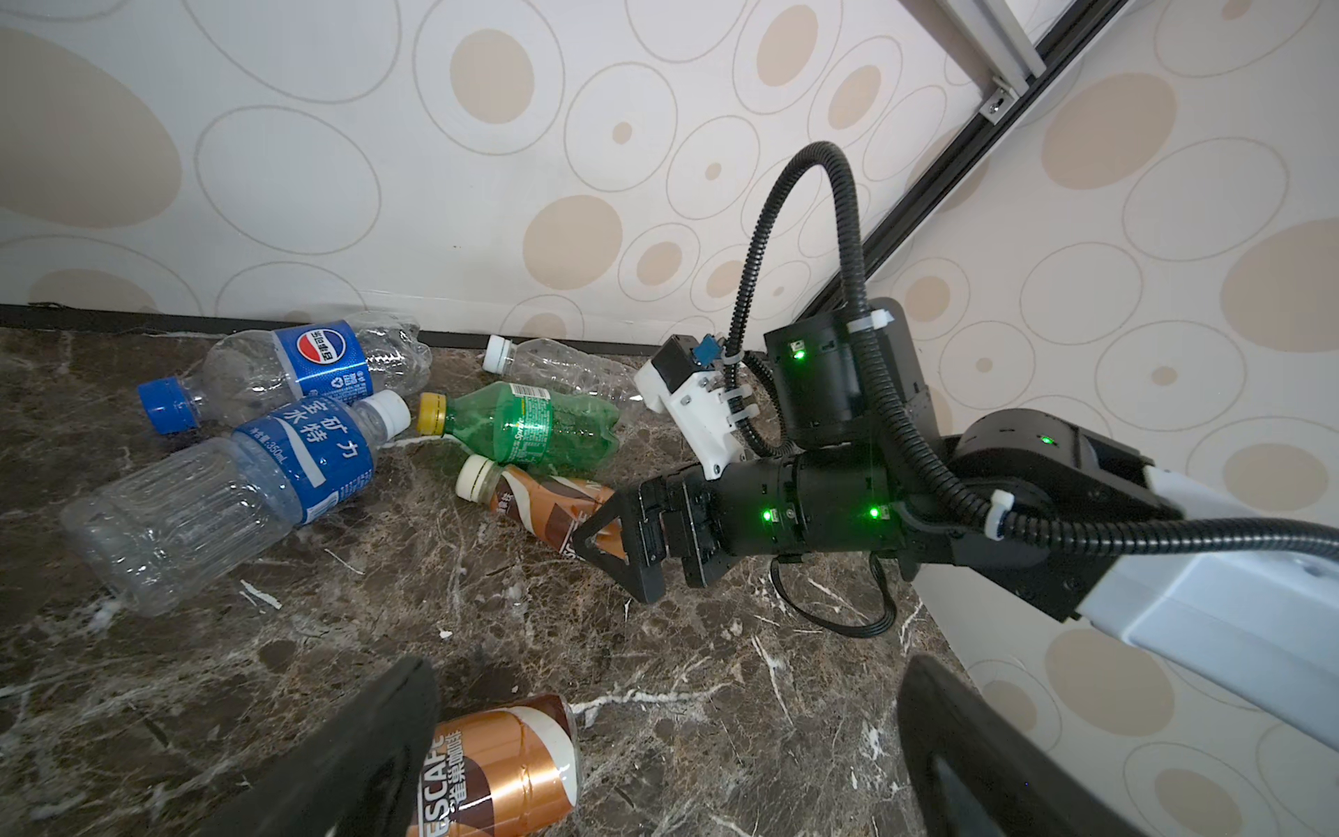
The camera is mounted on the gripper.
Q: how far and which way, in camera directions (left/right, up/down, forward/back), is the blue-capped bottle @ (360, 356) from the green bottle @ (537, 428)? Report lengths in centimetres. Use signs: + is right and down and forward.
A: (-11.4, -4.9, -4.0)
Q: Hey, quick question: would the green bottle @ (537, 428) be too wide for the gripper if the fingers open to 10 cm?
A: no
